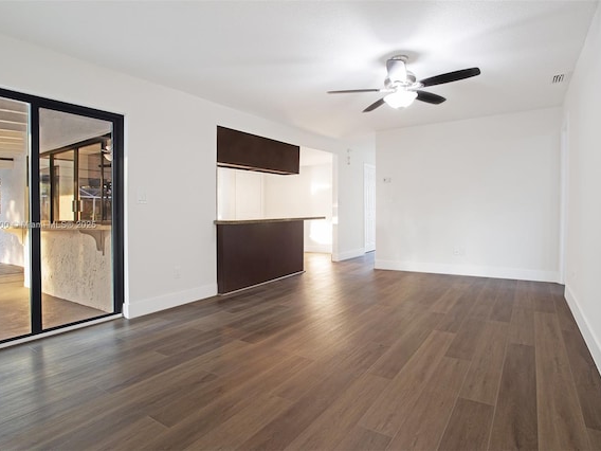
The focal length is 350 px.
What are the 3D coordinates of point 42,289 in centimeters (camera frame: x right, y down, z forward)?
(-228, 57, 306)

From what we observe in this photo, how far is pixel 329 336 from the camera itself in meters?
2.97

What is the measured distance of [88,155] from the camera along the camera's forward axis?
3.48 m

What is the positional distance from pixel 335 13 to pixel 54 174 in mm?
2818

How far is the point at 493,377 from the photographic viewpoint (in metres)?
2.21

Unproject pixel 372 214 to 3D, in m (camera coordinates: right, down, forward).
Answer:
(1.95, -0.30, 9.33)

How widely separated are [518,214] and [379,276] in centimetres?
228

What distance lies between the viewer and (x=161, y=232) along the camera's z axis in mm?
3841

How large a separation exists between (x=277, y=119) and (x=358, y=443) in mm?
4597

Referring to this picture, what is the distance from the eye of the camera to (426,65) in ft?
10.9

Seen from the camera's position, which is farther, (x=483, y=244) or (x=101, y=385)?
(x=483, y=244)

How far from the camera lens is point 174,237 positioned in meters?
3.98

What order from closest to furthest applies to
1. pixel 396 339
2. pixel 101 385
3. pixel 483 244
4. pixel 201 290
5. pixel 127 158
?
1. pixel 101 385
2. pixel 396 339
3. pixel 127 158
4. pixel 201 290
5. pixel 483 244

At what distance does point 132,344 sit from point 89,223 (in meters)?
1.44

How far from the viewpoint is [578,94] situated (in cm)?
341

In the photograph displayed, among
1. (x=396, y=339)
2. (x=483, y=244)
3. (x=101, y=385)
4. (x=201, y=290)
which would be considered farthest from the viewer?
(x=483, y=244)

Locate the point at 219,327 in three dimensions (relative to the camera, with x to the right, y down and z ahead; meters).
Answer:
(-0.75, 0.95, 3.21)

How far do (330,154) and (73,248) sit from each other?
16.9 feet

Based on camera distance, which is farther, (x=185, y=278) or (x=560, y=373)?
(x=185, y=278)

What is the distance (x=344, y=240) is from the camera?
7440 millimetres

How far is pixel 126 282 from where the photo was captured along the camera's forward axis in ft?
11.7

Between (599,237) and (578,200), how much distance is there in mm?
1148

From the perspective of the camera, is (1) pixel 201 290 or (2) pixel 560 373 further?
(1) pixel 201 290
